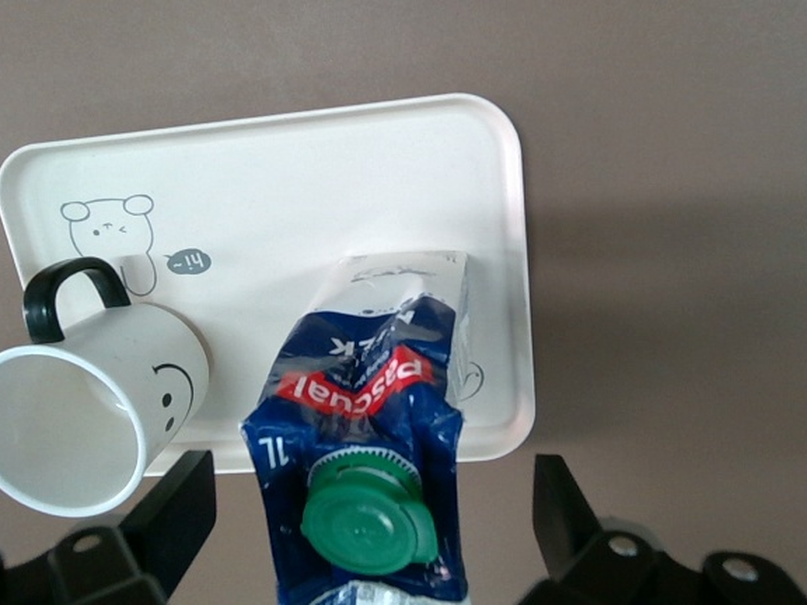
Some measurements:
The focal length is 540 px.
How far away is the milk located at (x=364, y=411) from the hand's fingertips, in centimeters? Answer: 2.0 centimeters.
